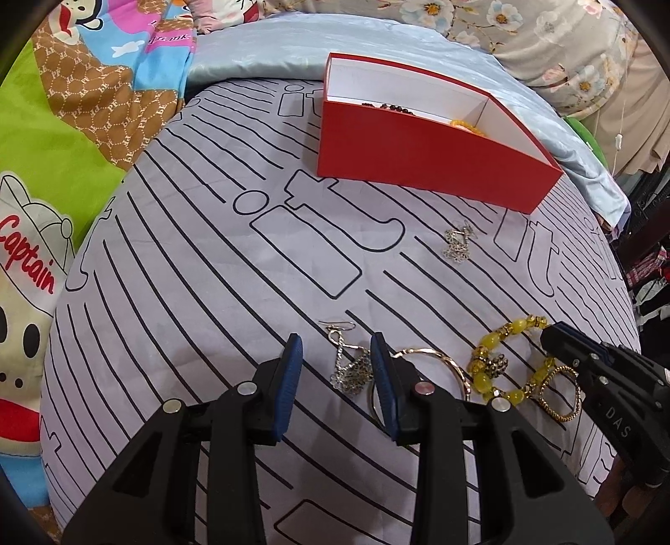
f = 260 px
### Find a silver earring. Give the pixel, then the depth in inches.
(349, 367), 5.1 inches

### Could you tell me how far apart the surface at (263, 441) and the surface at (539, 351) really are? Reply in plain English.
Somewhere around 7.6 inches.

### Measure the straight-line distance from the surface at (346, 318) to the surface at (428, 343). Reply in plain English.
2.0 inches

